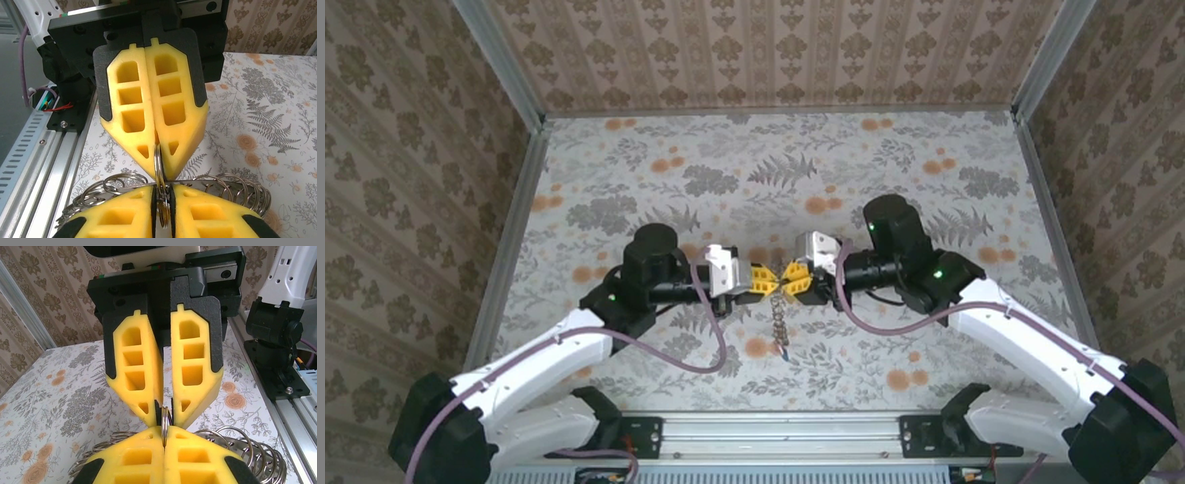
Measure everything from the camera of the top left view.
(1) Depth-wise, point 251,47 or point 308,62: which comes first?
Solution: point 308,62
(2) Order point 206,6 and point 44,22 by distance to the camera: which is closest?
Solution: point 206,6
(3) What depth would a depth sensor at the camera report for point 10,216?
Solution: 0.289 metres
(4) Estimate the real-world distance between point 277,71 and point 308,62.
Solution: 0.139 metres
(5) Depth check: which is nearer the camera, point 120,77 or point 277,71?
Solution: point 120,77
